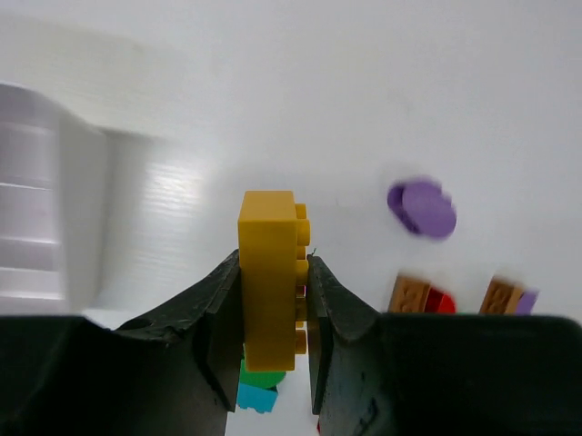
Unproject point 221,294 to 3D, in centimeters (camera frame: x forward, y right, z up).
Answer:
(9.5, -1.9, -2.0)

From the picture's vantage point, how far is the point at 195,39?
1.010ft

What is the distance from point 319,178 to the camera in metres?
0.338

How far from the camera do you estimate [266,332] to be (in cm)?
13.1

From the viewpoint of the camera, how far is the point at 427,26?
0.351 m

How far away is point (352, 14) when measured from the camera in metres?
0.335

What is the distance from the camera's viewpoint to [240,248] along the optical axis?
12.1cm

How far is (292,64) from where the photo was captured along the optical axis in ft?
1.071

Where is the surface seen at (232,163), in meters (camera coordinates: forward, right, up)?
(0.321, -0.053, 0.052)

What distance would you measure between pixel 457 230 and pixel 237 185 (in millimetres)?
231

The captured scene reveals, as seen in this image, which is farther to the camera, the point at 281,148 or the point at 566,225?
the point at 566,225

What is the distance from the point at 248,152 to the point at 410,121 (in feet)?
0.538

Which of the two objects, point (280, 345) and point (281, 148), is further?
point (281, 148)

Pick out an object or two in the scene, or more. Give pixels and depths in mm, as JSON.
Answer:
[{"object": "yellow brick", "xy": [265, 236], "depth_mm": 120}]

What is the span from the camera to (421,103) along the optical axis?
13.95 inches

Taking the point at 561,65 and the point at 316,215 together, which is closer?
the point at 316,215

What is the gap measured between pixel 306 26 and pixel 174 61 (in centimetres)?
12.4

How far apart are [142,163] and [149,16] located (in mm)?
125
